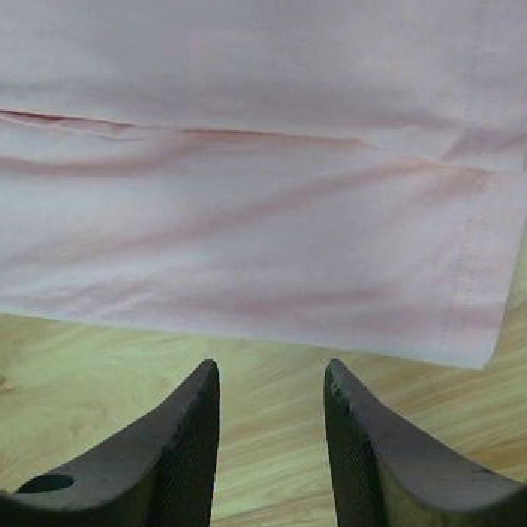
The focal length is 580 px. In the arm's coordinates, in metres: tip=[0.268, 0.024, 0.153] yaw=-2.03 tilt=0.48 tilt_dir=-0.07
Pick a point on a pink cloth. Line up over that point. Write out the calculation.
Pink cloth: at (294, 232)
Where the gripper would land: (332, 219)
Gap right in the picture ≈ -0.018 m
Gap up in the picture ≈ -0.008 m
Picture right, in the arm's axes = (cos(yaw), sin(yaw)) = (cos(-2.03), sin(-2.03)) = (-0.443, -0.896)
Picture up, in the arm's axes = (-sin(yaw), cos(yaw)) = (0.896, -0.443)
Move = gap right · picture right + gap up · picture up = -0.018 · (-0.443, -0.896) + (-0.008) · (0.896, -0.443) = (0.001, 0.020) m
Goal = tip + move = (0.268, 0.024) + (0.001, 0.020) = (0.269, 0.044) m
Distance to move = √(0.001² + 0.020²) = 0.02002 m
Already lined up (within 0.02 m)? 0.02002 ≥ 0.02, so no
